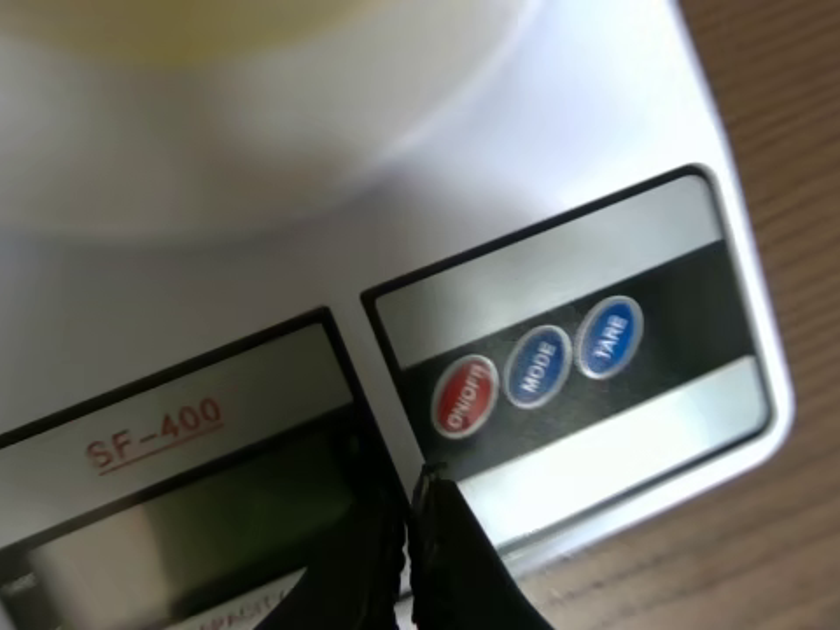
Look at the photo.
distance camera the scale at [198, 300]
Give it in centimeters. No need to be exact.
9 cm.
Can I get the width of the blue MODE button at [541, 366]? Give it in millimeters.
10 mm.
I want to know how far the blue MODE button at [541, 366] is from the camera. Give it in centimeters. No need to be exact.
10 cm.
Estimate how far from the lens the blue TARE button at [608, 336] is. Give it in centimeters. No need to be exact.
10 cm.
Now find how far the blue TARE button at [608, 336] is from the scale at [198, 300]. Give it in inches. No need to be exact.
3 in.
